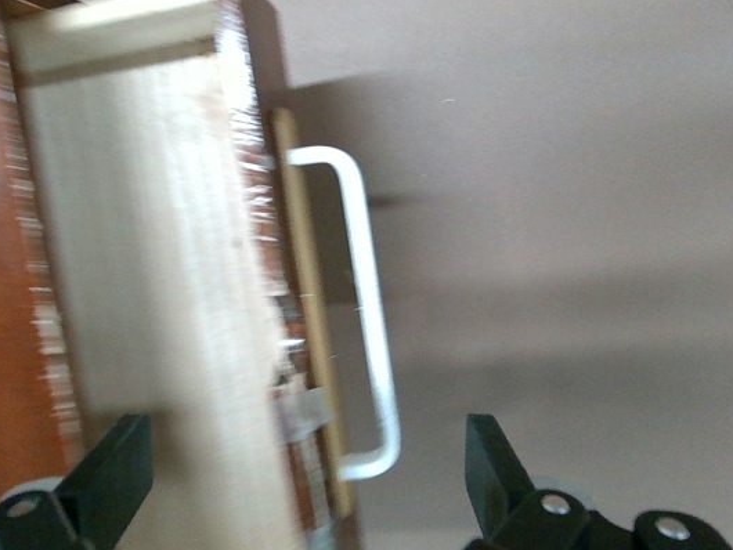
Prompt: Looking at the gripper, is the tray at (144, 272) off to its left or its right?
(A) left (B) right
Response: A

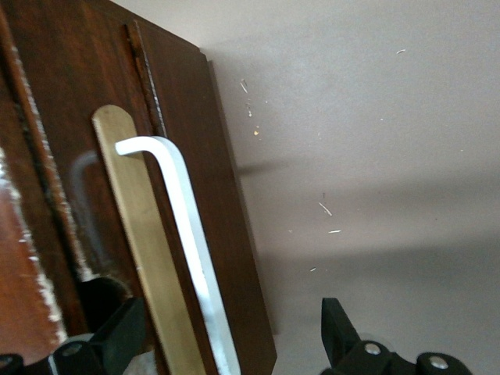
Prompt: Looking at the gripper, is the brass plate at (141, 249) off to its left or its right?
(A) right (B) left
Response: B

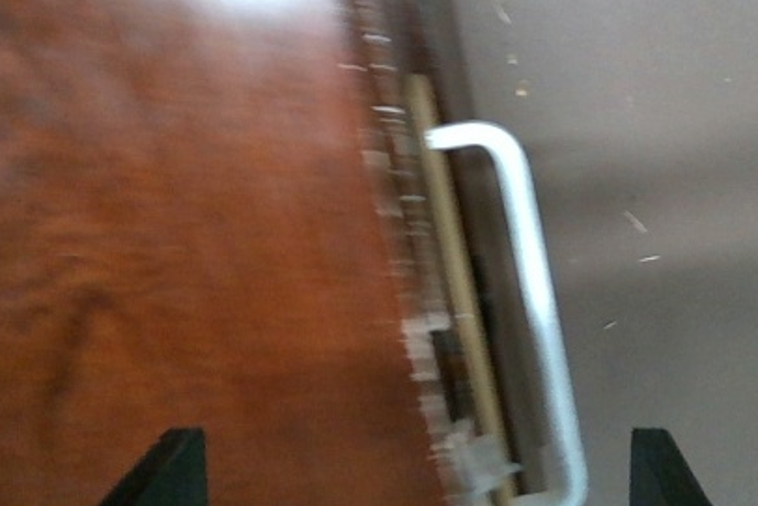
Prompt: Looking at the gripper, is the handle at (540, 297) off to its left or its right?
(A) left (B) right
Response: B

